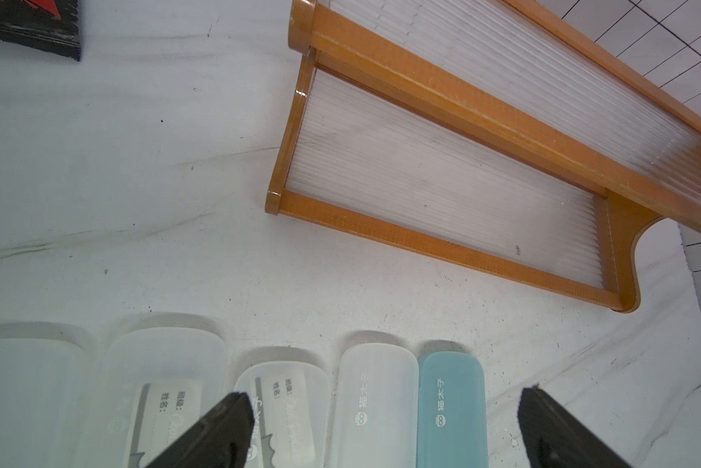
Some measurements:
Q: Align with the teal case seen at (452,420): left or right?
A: Right, as far as I can tell.
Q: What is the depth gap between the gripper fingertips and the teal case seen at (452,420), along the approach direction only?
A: Estimated 10.8 cm.
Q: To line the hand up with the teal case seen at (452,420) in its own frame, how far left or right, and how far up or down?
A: It's 7.4 cm right and 17.9 cm down in the gripper's frame.
